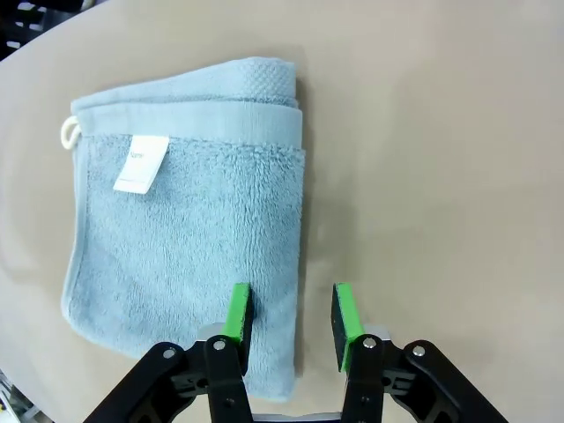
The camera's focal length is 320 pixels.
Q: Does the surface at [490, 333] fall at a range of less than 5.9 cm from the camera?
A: nope
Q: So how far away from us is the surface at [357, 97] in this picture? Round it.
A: The camera is 14 cm from the surface at [357, 97].
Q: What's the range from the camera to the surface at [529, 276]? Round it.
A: Around 13 cm.
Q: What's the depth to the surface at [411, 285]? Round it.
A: Somewhere near 16 cm.
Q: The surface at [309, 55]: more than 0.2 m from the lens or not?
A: nope
